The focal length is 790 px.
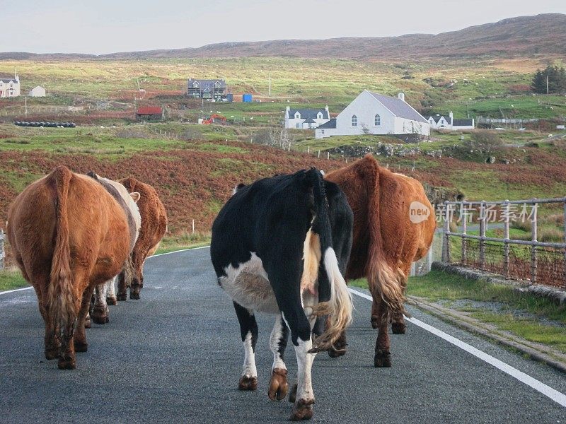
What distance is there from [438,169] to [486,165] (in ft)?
18.1

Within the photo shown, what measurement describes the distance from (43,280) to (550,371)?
182 inches

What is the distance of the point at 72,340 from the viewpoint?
282 inches

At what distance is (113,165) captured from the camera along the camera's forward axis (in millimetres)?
51562

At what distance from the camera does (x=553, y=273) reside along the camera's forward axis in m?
11.8

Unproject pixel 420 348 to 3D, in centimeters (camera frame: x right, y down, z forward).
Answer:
(142, 141, 818)

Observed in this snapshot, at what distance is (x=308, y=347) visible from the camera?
5.41 meters

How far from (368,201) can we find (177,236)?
2972 cm

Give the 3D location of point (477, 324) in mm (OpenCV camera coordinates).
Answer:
(2385, 1386, 9719)

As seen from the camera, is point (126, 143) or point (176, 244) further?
point (126, 143)

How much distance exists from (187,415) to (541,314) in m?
6.24

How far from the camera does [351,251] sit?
7.81m

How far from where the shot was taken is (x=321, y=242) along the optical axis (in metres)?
5.70

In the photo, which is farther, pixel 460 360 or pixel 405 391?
pixel 460 360

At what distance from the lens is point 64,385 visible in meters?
6.46

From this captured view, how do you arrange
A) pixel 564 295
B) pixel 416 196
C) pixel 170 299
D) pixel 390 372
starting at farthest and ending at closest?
pixel 170 299 > pixel 564 295 > pixel 416 196 > pixel 390 372

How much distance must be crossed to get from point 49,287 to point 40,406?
1.61 m

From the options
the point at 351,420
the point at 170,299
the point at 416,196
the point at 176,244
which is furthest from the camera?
the point at 176,244

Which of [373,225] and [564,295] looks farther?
[564,295]

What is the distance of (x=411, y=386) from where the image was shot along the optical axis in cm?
641

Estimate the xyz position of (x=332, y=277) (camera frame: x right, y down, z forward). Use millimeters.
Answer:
(356, 467, 5648)

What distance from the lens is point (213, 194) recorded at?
49.1 meters

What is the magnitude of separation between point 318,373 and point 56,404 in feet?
7.53
